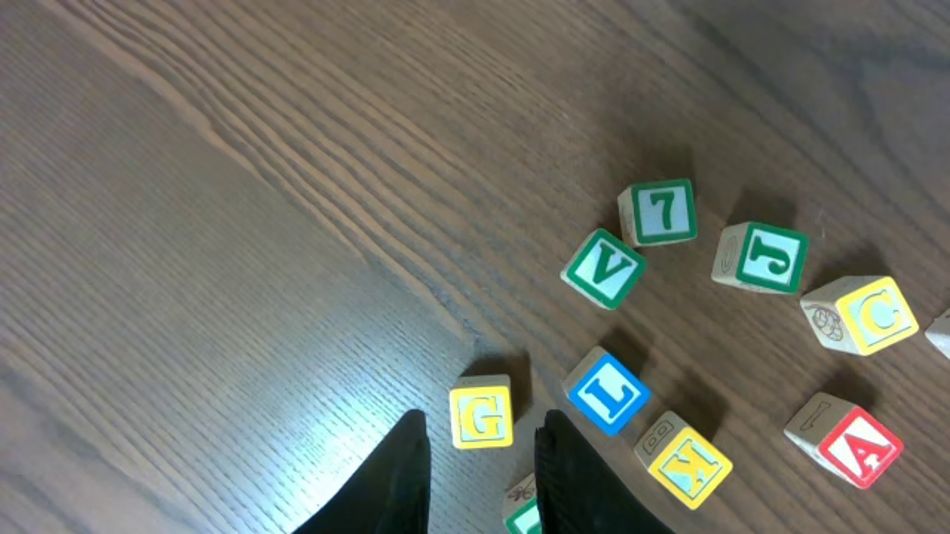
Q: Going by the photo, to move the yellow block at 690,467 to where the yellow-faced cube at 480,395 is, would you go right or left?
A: left
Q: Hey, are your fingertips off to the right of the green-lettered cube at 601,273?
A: no
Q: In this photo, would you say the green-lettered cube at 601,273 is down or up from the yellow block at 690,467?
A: up
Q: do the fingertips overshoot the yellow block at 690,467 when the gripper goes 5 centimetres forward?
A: no
